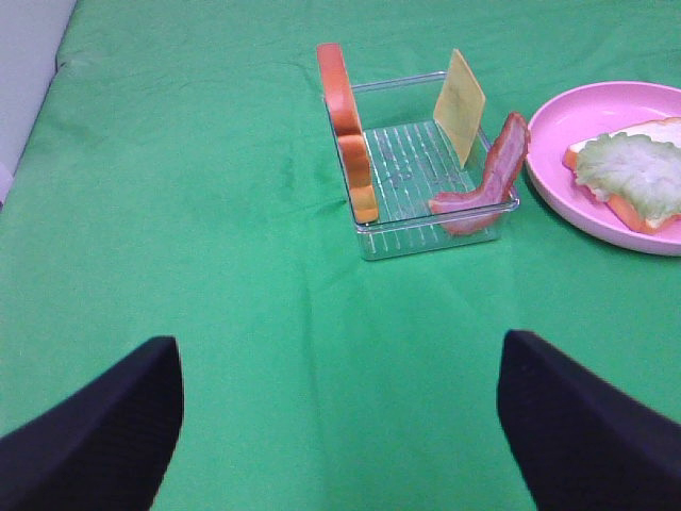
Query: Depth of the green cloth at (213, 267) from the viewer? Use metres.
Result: about 0.456 metres
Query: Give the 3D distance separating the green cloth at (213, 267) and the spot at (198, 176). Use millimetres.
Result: about 121 millimetres
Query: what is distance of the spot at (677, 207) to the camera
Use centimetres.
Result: about 41.2 centimetres
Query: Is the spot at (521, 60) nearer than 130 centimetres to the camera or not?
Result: yes
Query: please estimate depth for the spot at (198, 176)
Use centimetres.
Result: about 53.3 centimetres
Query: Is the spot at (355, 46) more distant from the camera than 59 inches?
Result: no
